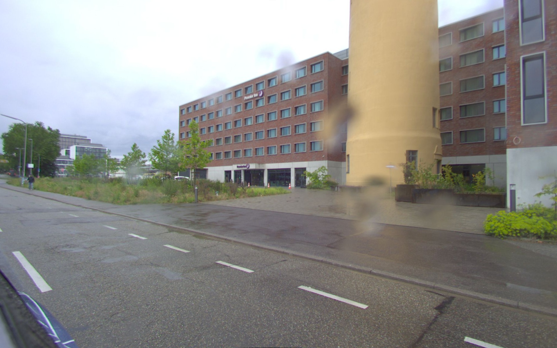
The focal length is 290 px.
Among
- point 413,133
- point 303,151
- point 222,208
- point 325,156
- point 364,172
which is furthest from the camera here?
point 303,151

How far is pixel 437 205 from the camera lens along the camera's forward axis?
1309 cm

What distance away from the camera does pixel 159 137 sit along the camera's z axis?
29503mm

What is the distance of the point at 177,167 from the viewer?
29297mm

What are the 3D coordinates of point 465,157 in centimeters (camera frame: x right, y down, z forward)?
(2275, -178, 3439)

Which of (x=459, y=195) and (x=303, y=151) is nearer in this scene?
(x=459, y=195)

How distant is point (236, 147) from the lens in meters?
58.5

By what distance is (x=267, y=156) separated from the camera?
52.2 metres

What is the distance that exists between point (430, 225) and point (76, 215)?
12.1 m

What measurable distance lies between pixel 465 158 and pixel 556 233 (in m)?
31.2

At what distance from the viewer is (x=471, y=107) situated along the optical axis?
41.5 m

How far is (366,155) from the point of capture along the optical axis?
88.6ft

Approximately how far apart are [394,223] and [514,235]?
305 centimetres

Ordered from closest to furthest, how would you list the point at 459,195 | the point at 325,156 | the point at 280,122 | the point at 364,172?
the point at 459,195 → the point at 364,172 → the point at 325,156 → the point at 280,122

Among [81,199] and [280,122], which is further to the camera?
[280,122]

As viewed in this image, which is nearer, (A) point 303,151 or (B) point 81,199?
(B) point 81,199

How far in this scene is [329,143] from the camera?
4377 cm

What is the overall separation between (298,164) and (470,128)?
23579mm

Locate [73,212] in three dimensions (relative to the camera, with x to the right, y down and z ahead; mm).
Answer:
(-7935, 1507, 11465)

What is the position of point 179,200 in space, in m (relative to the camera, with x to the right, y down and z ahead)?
(-5.72, 1.59, 17.44)

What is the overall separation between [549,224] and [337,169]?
38.0 m

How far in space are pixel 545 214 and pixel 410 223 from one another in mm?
3336

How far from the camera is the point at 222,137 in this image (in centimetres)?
6187
